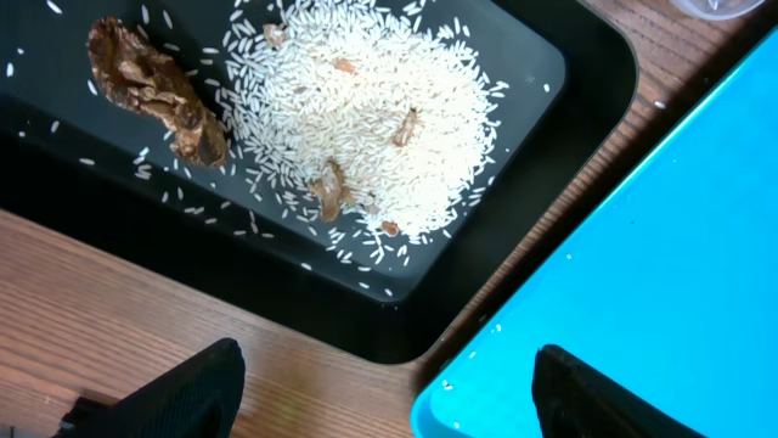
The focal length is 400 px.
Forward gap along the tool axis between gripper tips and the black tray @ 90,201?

10.5 cm

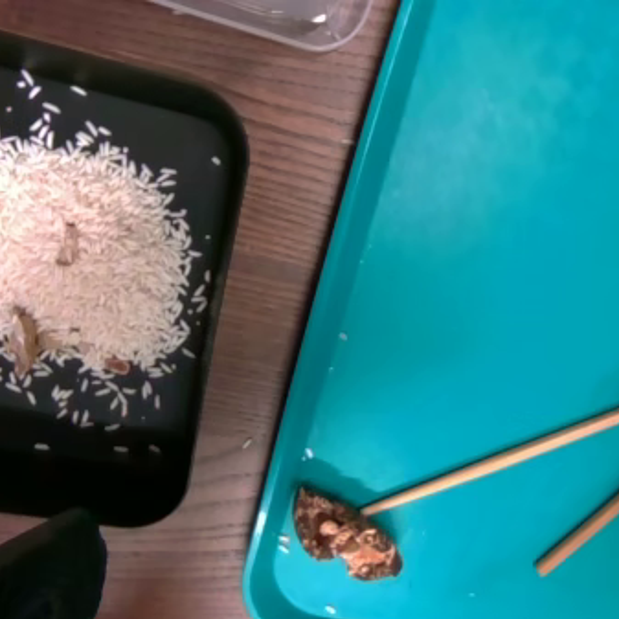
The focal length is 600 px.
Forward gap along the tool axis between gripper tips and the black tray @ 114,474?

15.4 cm

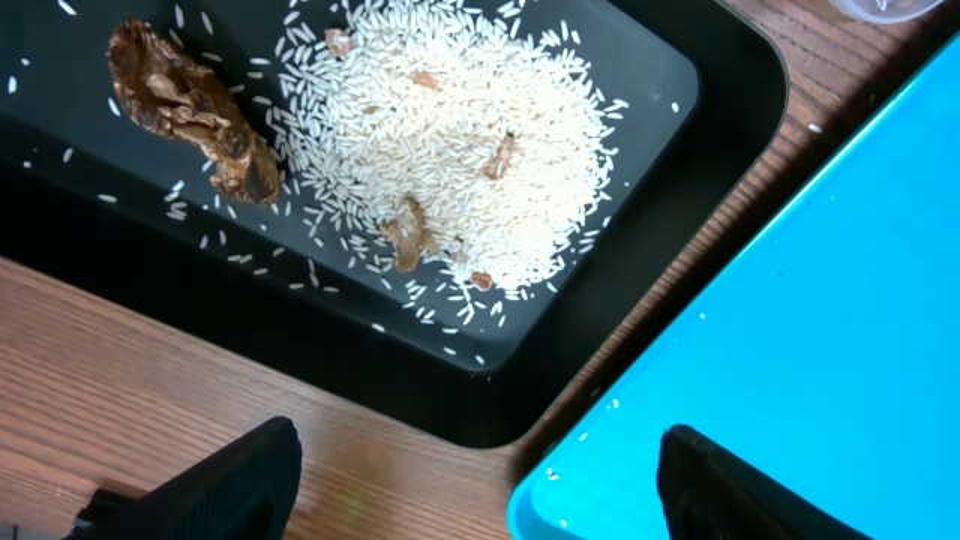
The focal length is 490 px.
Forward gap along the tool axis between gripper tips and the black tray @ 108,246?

10.5 cm

